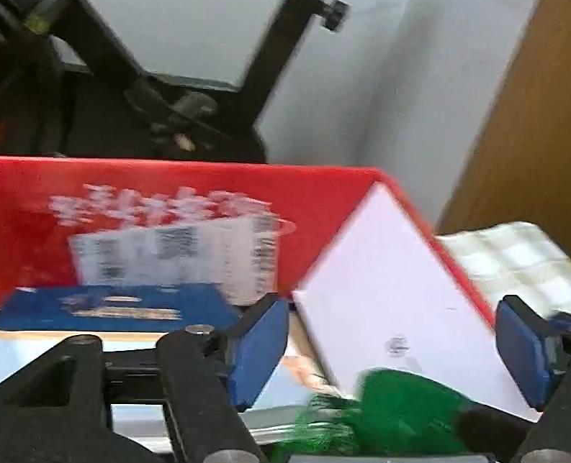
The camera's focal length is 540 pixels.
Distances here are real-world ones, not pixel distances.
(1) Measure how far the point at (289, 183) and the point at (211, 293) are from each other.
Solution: 3.5 in
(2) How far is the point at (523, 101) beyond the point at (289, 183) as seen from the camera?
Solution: 10.3 in
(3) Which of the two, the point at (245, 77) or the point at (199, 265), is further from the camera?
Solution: The point at (245, 77)
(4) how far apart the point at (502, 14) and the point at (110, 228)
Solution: 26.1 in
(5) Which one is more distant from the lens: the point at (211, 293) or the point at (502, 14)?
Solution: The point at (502, 14)
